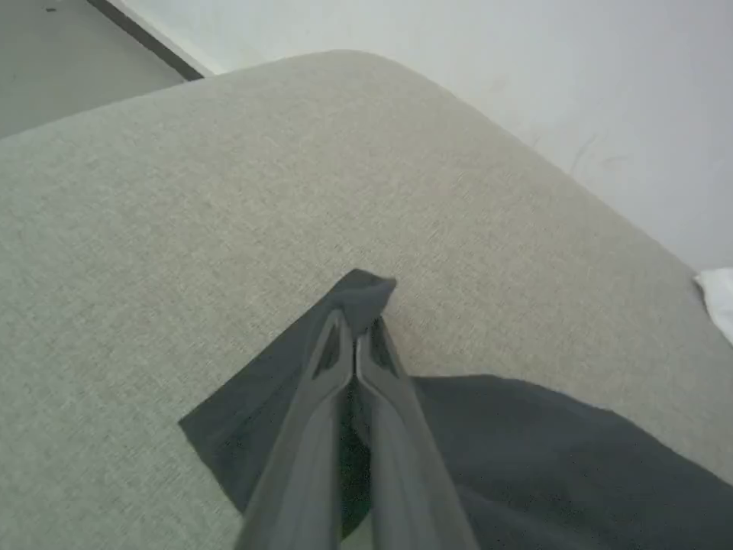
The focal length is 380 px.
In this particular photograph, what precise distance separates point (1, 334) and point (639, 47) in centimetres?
57.8

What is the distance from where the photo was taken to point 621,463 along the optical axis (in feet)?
0.569

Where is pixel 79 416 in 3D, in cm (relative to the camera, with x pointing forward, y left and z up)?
(14.1, 11.0, -5.4)

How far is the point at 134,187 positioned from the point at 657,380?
1.053 ft

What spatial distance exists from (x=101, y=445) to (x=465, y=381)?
0.150m

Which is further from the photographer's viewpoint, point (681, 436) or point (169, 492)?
point (681, 436)

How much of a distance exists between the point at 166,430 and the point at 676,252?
1.932 feet

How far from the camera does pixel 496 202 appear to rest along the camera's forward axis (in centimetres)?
28.3

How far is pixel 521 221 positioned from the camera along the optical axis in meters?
0.277

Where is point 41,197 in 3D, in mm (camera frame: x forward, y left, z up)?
(195, 175, 42)

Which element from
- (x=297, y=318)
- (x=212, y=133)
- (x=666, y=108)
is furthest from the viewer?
(x=666, y=108)

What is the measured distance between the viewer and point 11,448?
132 mm

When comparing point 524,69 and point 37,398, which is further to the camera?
point 524,69

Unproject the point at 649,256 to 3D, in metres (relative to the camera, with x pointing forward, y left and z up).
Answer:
(0.325, -0.251, 0.016)

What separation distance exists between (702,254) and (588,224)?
0.883 ft

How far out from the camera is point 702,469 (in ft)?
0.600

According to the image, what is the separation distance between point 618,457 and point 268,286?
0.611ft

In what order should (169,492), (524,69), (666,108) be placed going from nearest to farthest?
(169,492), (666,108), (524,69)

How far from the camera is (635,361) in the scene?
21.9cm

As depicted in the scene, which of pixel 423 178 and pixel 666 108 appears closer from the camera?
pixel 423 178

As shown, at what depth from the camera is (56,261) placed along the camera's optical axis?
0.570ft

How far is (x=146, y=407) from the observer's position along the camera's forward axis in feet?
0.482

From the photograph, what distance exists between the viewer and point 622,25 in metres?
0.385
